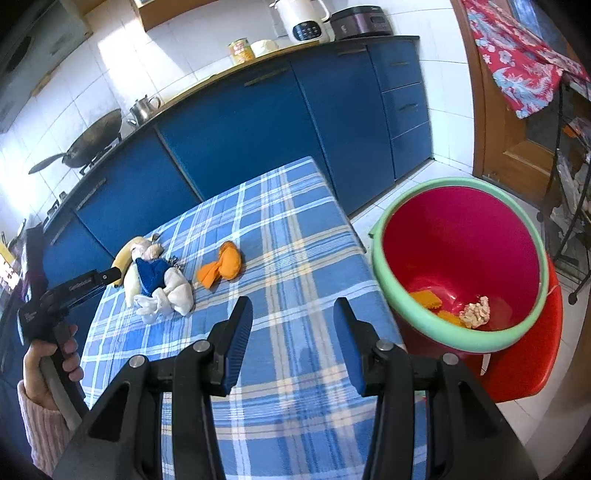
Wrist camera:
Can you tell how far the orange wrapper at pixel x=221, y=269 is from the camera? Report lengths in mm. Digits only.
259
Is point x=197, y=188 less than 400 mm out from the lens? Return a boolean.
false
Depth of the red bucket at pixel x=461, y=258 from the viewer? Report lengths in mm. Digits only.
328
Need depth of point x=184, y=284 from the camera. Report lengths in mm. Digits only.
260
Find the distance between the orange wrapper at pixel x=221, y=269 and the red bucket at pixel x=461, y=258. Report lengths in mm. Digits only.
396
